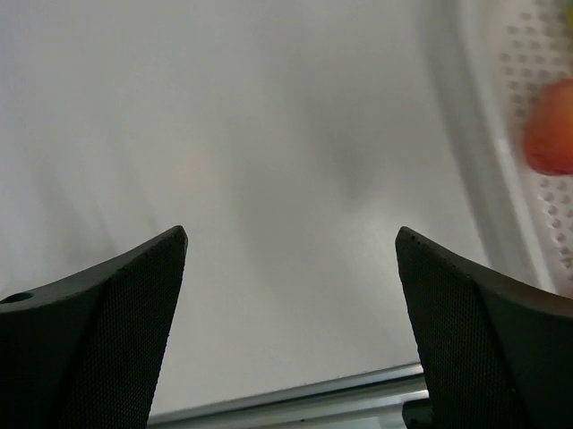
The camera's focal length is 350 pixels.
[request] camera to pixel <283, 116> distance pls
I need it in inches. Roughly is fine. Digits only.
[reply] 14
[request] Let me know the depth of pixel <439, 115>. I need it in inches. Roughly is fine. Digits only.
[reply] 12
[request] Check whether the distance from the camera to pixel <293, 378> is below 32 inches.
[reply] Yes.
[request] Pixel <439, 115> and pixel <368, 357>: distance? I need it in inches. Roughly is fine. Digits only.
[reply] 10
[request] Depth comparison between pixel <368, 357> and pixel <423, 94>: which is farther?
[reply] pixel <368, 357>
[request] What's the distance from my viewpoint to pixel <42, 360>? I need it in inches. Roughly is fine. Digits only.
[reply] 3
